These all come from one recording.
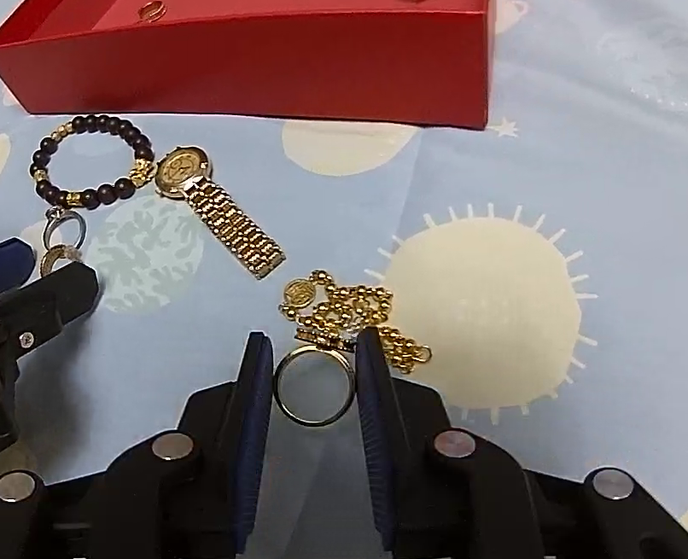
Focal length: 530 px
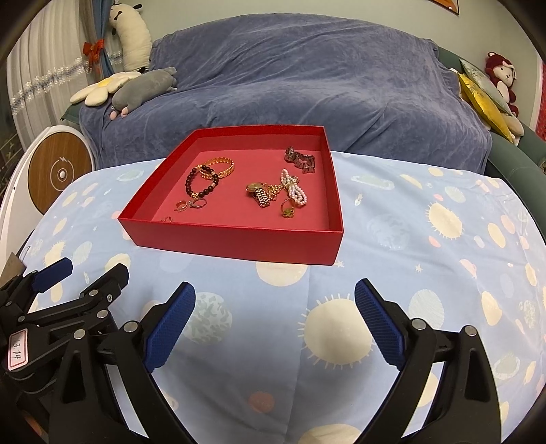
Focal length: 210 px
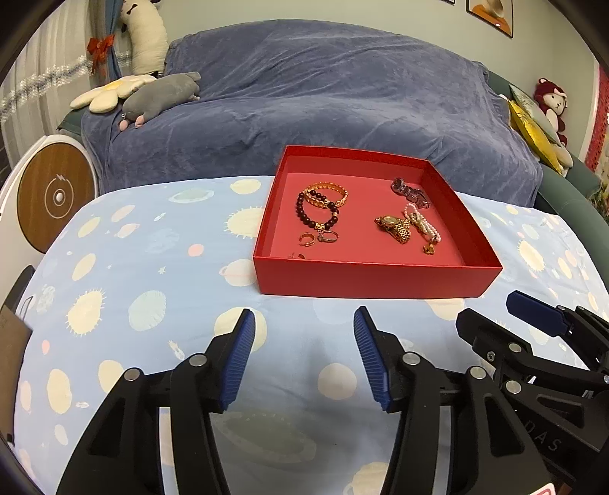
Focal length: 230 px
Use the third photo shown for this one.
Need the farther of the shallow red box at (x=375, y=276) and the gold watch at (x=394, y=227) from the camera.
the gold watch

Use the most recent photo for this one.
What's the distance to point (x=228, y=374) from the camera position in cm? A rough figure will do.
~7 centimeters

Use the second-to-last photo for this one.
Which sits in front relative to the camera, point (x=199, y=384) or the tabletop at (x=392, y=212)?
point (x=199, y=384)

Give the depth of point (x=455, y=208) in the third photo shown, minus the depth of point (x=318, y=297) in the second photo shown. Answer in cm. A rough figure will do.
9 centimeters

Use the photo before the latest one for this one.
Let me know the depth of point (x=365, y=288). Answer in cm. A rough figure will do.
~9 centimeters

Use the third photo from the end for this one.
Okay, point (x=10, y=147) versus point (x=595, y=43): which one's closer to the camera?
point (x=595, y=43)

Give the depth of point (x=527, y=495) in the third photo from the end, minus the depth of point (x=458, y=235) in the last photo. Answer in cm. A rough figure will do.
-19 centimeters

